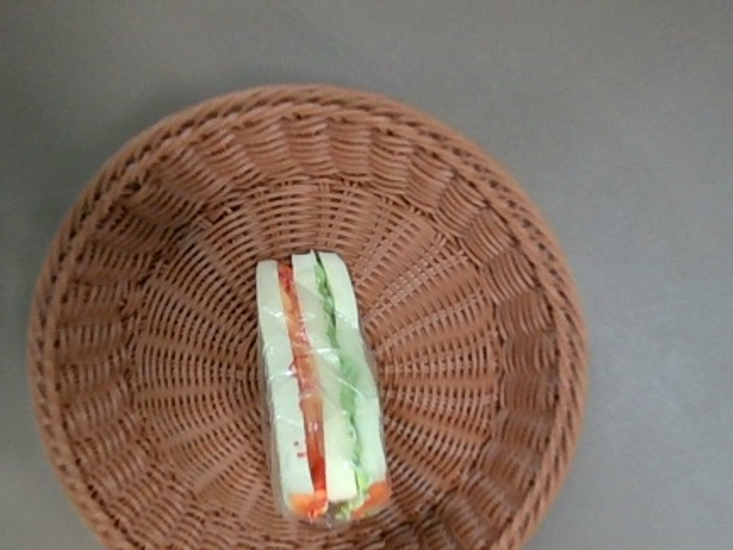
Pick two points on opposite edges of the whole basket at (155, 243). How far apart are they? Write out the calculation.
True size ≈ 28.8 cm
Opposite edges: (75, 207), (539, 517)
Size in the image = √((539 − 75)² + (517 − 207)²) = 558 px
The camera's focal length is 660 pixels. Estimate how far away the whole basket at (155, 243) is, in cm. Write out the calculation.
Distance from the camera = focal length × true size / size in the image = 660 × 28.8 / 558 = 34.1 cm
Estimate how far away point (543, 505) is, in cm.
34.6
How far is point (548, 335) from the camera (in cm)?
33.8
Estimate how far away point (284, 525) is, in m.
0.399
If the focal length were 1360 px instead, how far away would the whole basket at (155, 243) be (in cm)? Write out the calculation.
Distance from the camera = focal length × true size / size in the image = 1360 × 28.8 / 558 = 70.2 cm
